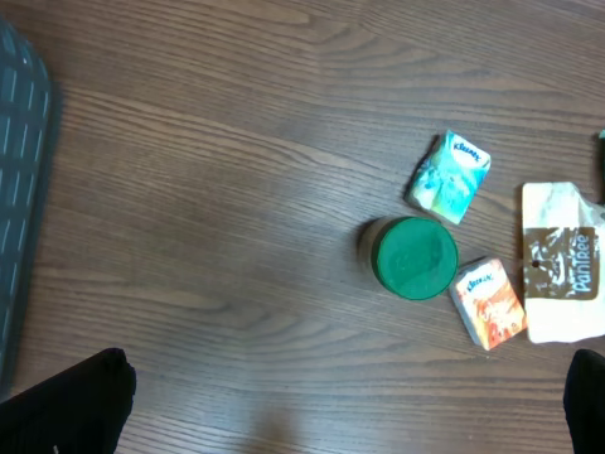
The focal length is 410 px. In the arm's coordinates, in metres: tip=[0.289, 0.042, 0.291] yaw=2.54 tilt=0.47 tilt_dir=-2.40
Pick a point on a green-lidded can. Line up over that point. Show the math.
Green-lidded can: pixel (410, 254)
Going straight down, the gripper lands at: (294, 262)
Offset right in the image ≈ 0.087 m
Offset up in the image ≈ 0.013 m
Image right, in the arm's axes = (cos(yaw), sin(yaw)) = (cos(2.54), sin(2.54)) = (-0.824, 0.566)
Image up, in the arm's axes = (-sin(yaw), cos(yaw)) = (-0.566, -0.824)
Move = offset right × image right + offset up × image up = 0.087 × (-0.824, 0.566) + 0.013 × (-0.566, -0.824) = (-0.079, 0.039) m
Target = tip + move = (0.289, 0.042) + (-0.079, 0.039) = (0.210, 0.081) m
Length of the move = √((-0.079)² + 0.039²) = 0.088 m
Lined up before the move (within 0.02 m)? 0.088 ≥ 0.02, so no
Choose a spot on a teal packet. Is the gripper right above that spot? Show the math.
Teal packet: pixel (454, 169)
Going straight down, the gripper lands at: (294, 262)
Offset right in the image ≈ 0.144 m
Offset up in the image ≈ 0.088 m
Image right, in the arm's axes = (cos(yaw), sin(yaw)) = (cos(2.54), sin(2.54)) = (-0.824, 0.566)
Image up, in the arm's axes = (-sin(yaw), cos(yaw)) = (-0.566, -0.824)
Move = offset right × image right + offset up × image up = 0.144 × (-0.824, 0.566) + 0.088 × (-0.566, -0.824) = (-0.168, 0.009) m
Target = tip + move = (0.289, 0.042) + (-0.168, 0.009) = (0.121, 0.051) m
Length of the move = √((-0.168)² + 0.009²) = 0.168 m
Lined up (within 0.02 m)? 0.168 ≥ 0.02, so no
